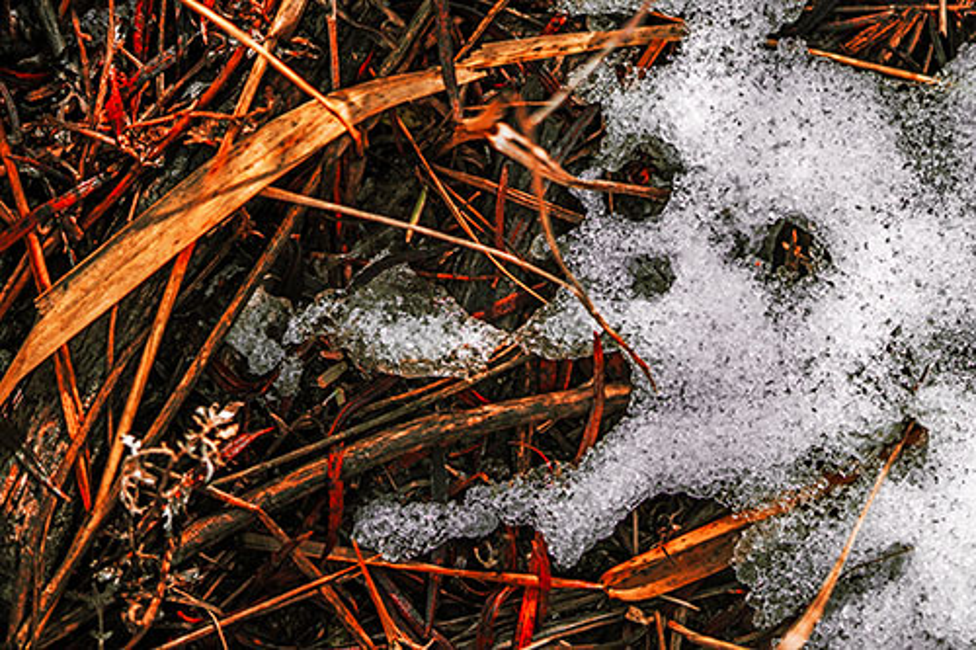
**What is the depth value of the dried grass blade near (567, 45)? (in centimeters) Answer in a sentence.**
The distance from the camera to the dried grass blade near (567, 45) is 25cm.

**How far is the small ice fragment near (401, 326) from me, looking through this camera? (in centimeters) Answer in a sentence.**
Along the camera's viewing axis, the small ice fragment near (401, 326) is 26cm out.

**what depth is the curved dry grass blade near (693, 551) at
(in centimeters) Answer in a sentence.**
The depth at the curved dry grass blade near (693, 551) is 25cm.

